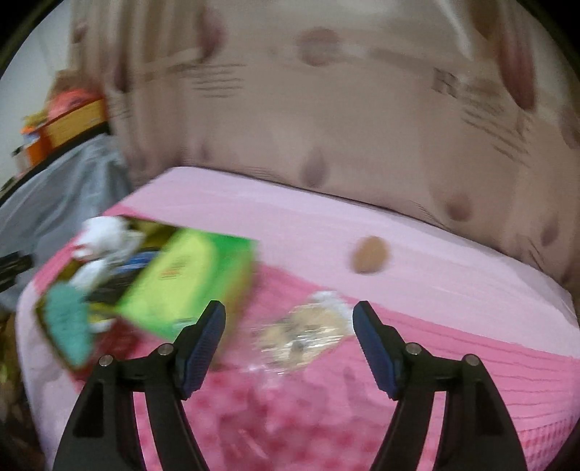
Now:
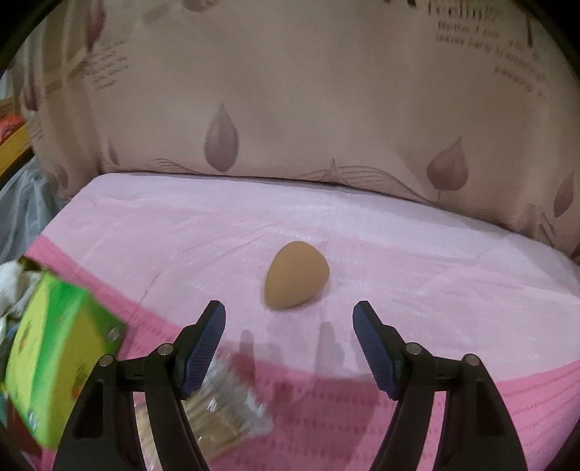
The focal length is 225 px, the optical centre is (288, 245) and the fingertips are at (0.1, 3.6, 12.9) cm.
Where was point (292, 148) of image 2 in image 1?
[364, 180]
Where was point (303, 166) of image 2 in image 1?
[369, 194]
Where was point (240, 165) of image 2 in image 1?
[326, 186]
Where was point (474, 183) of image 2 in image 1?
[477, 217]
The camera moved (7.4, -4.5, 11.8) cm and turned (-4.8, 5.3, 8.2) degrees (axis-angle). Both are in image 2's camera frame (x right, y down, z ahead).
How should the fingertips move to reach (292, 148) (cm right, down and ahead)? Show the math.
Match in image 1: (364, 180)
Lens distortion: too large to triangulate
Depth by eye ~ 24.1 cm
Right of the camera ~ 0.4 cm
Down from the camera ~ -11.2 cm
Offset = (right, down, depth) - fingertips = (0.4, -11.2, 24.1) - (0.1, 3.6, 12.9) = (0.3, -14.8, 11.2) cm
Between the fingers? no
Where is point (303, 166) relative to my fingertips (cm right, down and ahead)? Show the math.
Match in image 1: (369, 194)
Lens distortion: too large to triangulate
Depth by eye ~ 25.3 cm
Right of the camera ~ 1.8 cm
Down from the camera ~ -9.3 cm
Offset = (right, down, depth) - fingertips = (1.8, -9.3, 25.3) - (0.1, 3.6, 12.9) = (1.7, -12.9, 12.4) cm
Between the fingers? no
